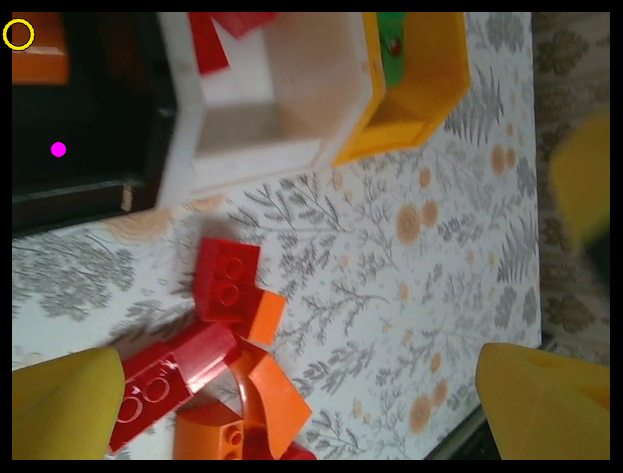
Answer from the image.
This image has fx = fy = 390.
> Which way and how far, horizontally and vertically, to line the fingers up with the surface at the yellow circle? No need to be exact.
12cm left / 7cm up
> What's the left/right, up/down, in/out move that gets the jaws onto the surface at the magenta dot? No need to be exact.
12cm left / 2cm up / 12cm forward
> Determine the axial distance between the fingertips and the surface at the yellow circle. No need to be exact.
11cm
